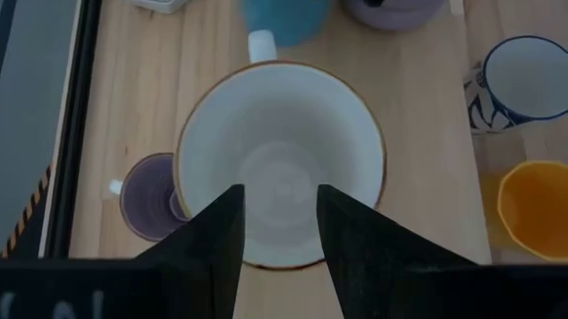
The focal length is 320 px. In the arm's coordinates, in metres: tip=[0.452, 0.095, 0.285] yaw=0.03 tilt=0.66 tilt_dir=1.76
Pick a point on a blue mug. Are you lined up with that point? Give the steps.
Blue mug: at (275, 3)
Where the gripper would land if lowered vertically: (296, 231)
Gap right in the image ~ -0.006 m
Gap up in the image ~ 0.147 m
Image right, in the arm's axes = (cos(yaw), sin(yaw)) = (cos(0.03), sin(0.03)) = (1.000, 0.030)
Image up, in the arm's axes = (-sin(yaw), cos(yaw)) = (-0.030, 1.000)
Move = gap right * image right + gap up * image up = -0.006 * (1.000, 0.030) + 0.147 * (-0.030, 1.000) = (-0.010, 0.147) m
New position = tip + move = (0.452, 0.095) + (-0.010, 0.147) = (0.442, 0.242) m
Length of the move = sqrt((-0.010)**2 + 0.147**2) = 0.147 m
Lined up (within 0.02 m)? 0.147 >= 0.02, so no
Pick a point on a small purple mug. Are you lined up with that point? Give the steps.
Small purple mug: at (146, 197)
Where the gripper would land if lowered vertically: (296, 231)
Gap right in the image ~ -0.157 m
Gap up in the image ~ 0.034 m
Image right, in the arm's axes = (cos(yaw), sin(yaw)) = (cos(0.03), sin(0.03)) = (1.000, 0.030)
Image up, in the arm's axes = (-sin(yaw), cos(yaw)) = (-0.030, 1.000)
Move = gap right * image right + gap up * image up = -0.157 * (1.000, 0.030) + 0.034 * (-0.030, 1.000) = (-0.158, 0.029) m
New position = tip + move = (0.452, 0.095) + (-0.158, 0.029) = (0.294, 0.124) m
Length of the move = sqrt((-0.158)**2 + 0.029**2) = 0.161 m
Lined up (within 0.02 m)? 0.161 >= 0.02, so no
